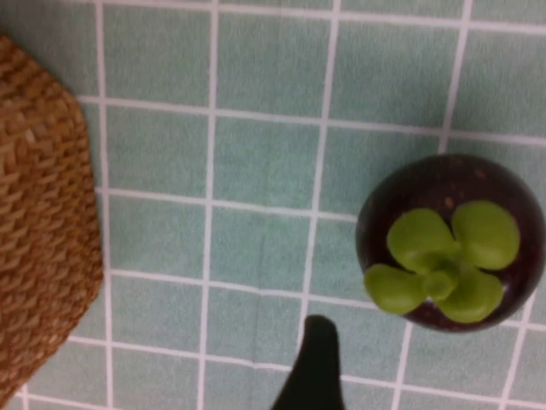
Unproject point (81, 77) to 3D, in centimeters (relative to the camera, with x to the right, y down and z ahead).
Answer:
(-8.1, -5.9, 22.2)

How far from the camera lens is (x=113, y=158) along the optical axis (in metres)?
0.231

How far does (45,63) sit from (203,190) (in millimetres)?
85

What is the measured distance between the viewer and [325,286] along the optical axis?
0.773ft

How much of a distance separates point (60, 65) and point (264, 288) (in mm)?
131

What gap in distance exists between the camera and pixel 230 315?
9.71 inches

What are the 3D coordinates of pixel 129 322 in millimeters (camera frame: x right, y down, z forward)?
(-70, 52, 255)

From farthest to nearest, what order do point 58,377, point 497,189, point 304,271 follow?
point 58,377
point 304,271
point 497,189

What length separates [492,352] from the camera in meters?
0.235

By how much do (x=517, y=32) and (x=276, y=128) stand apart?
0.098m

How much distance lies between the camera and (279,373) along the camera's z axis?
253 millimetres

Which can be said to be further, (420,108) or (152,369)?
(152,369)

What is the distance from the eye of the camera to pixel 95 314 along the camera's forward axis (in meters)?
0.256

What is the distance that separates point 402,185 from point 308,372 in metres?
0.108

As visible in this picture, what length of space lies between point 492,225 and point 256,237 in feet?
0.345

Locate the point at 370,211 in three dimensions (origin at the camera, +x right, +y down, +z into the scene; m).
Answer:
(0.036, -0.002, 0.189)

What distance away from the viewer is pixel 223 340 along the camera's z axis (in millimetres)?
251

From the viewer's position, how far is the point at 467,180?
0.173 meters

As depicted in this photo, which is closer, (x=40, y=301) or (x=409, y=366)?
(x=40, y=301)

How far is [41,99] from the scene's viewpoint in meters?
0.198

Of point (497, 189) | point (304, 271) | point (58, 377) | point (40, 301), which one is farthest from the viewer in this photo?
point (58, 377)

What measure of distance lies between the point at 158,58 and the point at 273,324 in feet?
0.424
